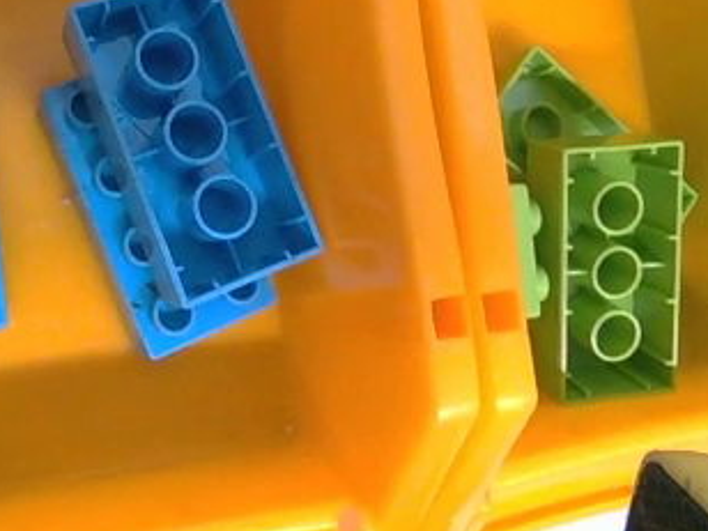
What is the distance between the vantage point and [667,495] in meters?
0.092

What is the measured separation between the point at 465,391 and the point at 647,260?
0.095 meters

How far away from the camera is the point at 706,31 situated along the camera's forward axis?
0.248 metres

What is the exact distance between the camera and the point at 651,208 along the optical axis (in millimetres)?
232

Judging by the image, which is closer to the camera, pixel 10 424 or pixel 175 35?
pixel 175 35

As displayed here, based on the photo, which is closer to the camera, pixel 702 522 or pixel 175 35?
pixel 702 522

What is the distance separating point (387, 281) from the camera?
0.167m

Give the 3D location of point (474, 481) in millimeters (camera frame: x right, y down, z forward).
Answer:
(22, 40, 179)

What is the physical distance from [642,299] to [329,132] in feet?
0.334

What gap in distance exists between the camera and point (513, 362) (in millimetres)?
163

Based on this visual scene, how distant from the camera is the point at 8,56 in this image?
20.4 cm

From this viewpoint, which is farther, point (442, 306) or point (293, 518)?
point (293, 518)

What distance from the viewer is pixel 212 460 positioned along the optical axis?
0.214 m

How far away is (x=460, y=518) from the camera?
19.2cm

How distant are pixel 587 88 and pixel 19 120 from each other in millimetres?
159

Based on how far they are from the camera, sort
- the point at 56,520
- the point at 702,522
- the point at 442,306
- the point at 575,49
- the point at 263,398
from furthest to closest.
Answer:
the point at 575,49 > the point at 263,398 > the point at 56,520 > the point at 442,306 > the point at 702,522

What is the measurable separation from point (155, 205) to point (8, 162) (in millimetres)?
47

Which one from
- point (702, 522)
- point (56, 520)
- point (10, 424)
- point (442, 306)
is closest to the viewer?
point (702, 522)

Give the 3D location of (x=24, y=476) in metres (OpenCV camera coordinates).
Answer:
(-0.074, 0.047, 0.203)

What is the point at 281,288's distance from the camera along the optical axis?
0.220 metres

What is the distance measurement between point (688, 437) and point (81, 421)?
139 millimetres

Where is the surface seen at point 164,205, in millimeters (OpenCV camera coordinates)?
(-39, -12, 183)

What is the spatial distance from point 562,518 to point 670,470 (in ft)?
0.440
